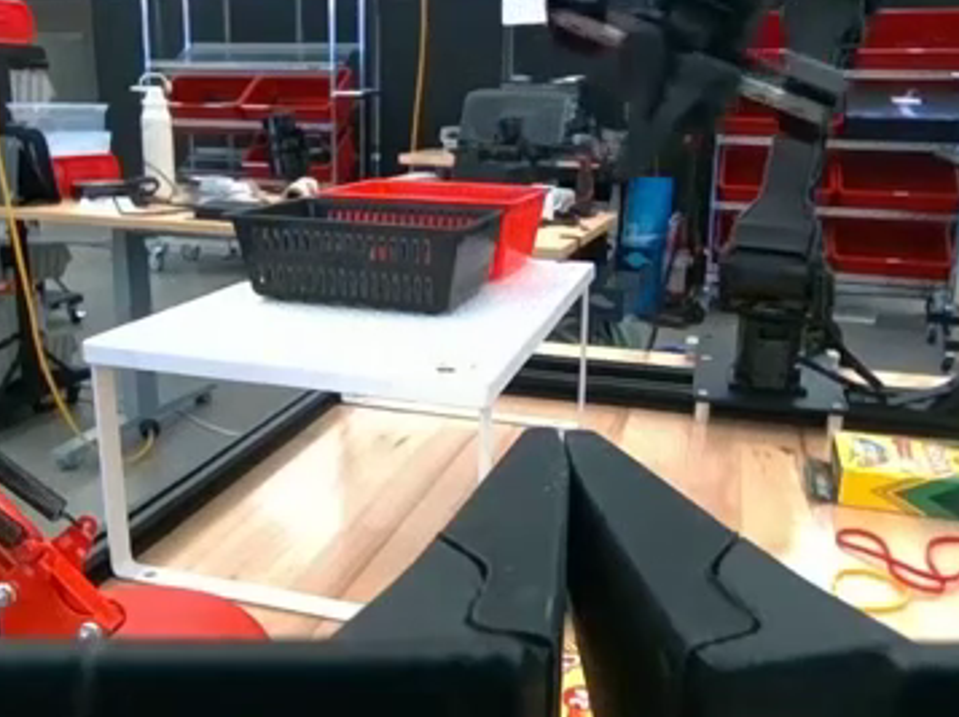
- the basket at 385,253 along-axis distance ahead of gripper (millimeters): 394
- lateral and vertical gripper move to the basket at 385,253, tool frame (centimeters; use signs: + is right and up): -7.0, -7.9
